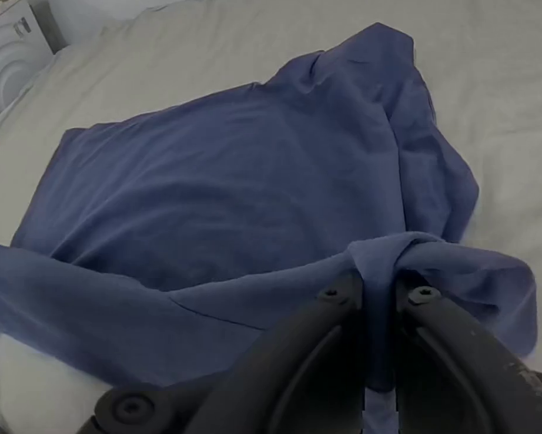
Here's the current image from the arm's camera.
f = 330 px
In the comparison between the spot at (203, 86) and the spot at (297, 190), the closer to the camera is the spot at (297, 190).
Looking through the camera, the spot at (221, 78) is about 49 cm away.
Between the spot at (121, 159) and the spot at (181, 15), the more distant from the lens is the spot at (181, 15).
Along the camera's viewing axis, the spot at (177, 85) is 53 cm out.
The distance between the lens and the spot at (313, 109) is 35 cm.
